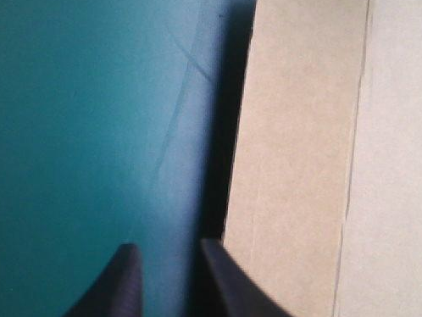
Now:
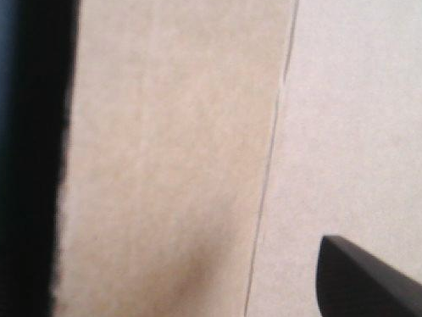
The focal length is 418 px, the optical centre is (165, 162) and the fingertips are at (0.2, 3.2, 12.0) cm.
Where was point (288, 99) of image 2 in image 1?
[349, 230]
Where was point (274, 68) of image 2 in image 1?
[335, 212]
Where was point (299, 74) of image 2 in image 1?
[356, 216]
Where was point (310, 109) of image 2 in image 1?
[367, 238]
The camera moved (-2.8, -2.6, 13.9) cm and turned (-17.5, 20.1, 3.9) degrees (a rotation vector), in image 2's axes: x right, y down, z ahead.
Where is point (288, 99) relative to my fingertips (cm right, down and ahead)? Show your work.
Match in image 1: (349, 230)
Lens distortion: small
Corrected for the turn = (349, 230) rotated by (17.5, -20.1, -3.9) degrees = (191, 93)
Shift in x = 191 − 288 = -97 px
Pixels from centre = 191 − 165 = 26 px
Depth = (focal length × move right − pixels from centre × move ahead) / shift = (418 × (-2.8) − 26 × 13.9) / (-97) = (-1170.4 − 361.4) / (-97) = -1531.8 / (-97) = 15.8 cm
Right of the camera = (x − centre x) × depth / focal length = (288 − 165) × 15.8 / 418 = 4.6 cm
Down from the camera = (y − centre y) × depth / focal length = (99 − 162) × 15.8 / 418 = -2.4 cm
From the fingertips = (right, down, depth) − fingertips = (4.6, -2.4, 15.8) − (0.2, 3.2, 12.0) = (4.4, -5.6, 3.8) cm
Between the fingers? no
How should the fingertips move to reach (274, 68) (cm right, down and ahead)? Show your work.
Match in image 1: (335, 212)
Lens distortion: small
Corrected for the turn = (335, 212) rotated by (17.5, -20.1, -3.9) degrees = (179, 77)
Shift in x = 179 − 274 = -95 px
Pixels from centre = 179 − 165 = 14 px
Depth = (focal length × move right − pixels from centre × move ahead) / shift = (418 × (-2.8) − 14 × 13.9) / (-95) = (-1170.4 − 194.6) / (-95) = -1365 / (-95) = 14.4 cm
Right of the camera = (x − centre x) × depth / focal length = (274 − 165) × 14.4 / 418 = 3.8 cm
Down from the camera = (y − centre y) × depth / focal length = (68 − 162) × 14.4 / 418 = -3.2 cm
From the fingertips = (right, down, depth) − fingertips = (3.8, -3.2, 14.4) − (0.2, 3.2, 12.0) = (3.6, -6.4, 2.4) cm
Between the fingers? no
